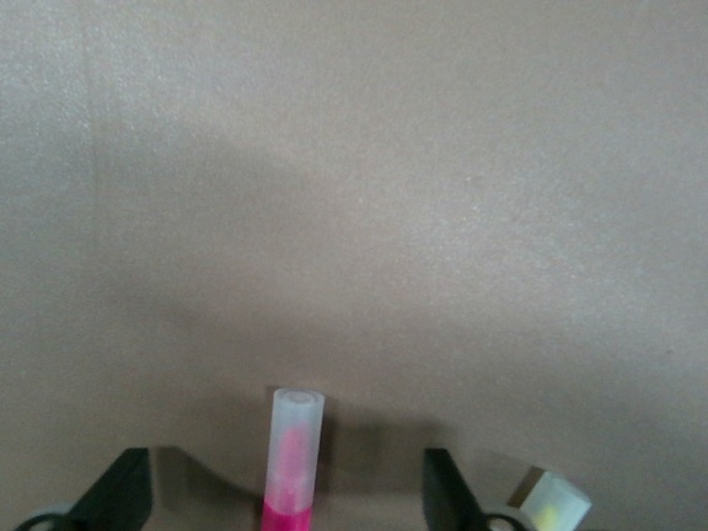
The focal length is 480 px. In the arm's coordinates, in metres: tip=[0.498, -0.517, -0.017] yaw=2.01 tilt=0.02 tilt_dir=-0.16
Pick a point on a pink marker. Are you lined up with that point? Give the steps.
Pink marker: pixel (296, 418)
Going straight down, the gripper lands at: (288, 480)
Offset right in the image ≈ 0.004 m
Offset up in the image ≈ 0.028 m
Image right, in the arm's axes = (cos(yaw), sin(yaw)) = (cos(2.01), sin(2.01)) = (-0.425, 0.905)
Image up, in the arm's axes = (-sin(yaw), cos(yaw)) = (-0.905, -0.425)
Move = offset right · image right + offset up · image up = 0.004 · (-0.425, 0.905) + 0.028 · (-0.905, -0.425) = (-0.027, -0.008) m
New position = tip + move = (0.498, -0.517) + (-0.027, -0.008) = (0.471, -0.525) m
Distance to move = √((-0.027)² + (-0.008)²) = 0.028 m
Lined up (within 0.02 m)? 0.028 ≥ 0.02, so no
